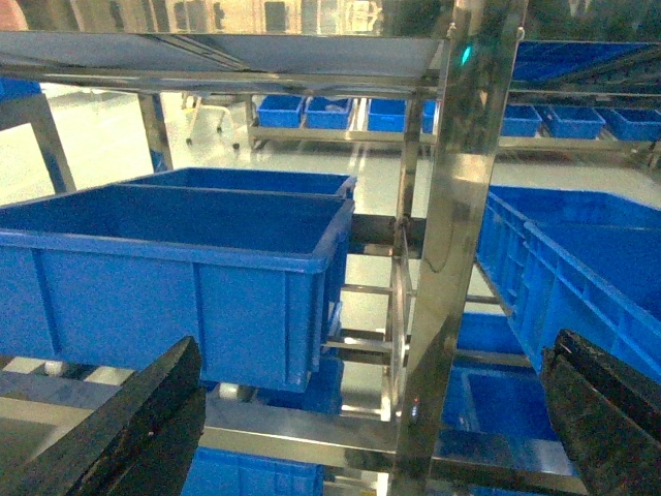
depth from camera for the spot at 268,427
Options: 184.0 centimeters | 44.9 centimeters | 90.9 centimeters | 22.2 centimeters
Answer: 44.9 centimeters
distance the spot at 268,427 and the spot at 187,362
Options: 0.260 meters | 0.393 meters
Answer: 0.393 meters
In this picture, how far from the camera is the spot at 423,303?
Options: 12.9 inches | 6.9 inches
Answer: 12.9 inches
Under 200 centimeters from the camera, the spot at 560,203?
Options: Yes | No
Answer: Yes
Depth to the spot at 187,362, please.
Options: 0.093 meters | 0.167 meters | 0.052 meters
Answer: 0.093 meters
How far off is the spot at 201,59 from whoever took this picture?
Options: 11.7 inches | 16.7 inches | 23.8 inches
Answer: 16.7 inches
